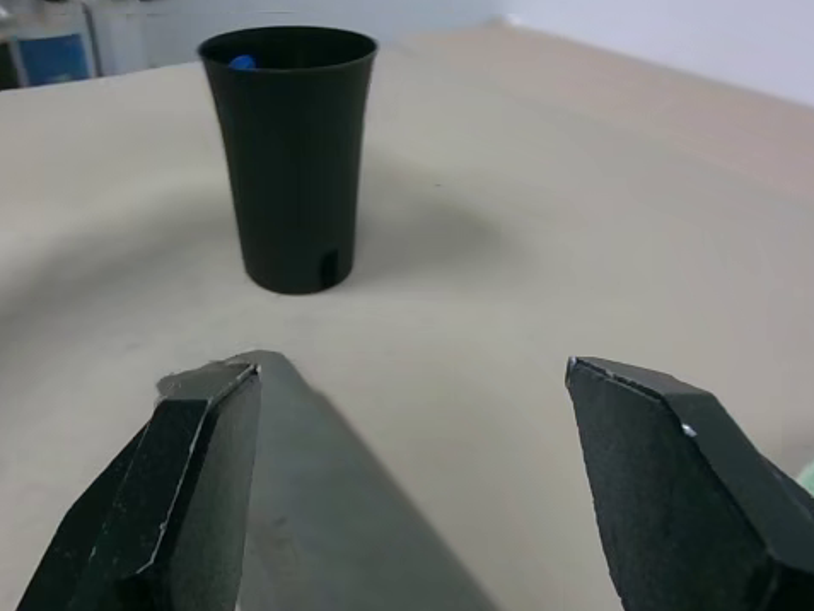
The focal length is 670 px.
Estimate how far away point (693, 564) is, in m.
0.069
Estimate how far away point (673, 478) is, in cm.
7.2
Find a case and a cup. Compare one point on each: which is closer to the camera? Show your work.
Case: pixel (362, 570), depth ≈ 20.3 cm
Cup: pixel (290, 159), depth ≈ 29.2 cm
Comparison: 20.3 < 29.2
Answer: case
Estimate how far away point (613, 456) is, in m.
0.087
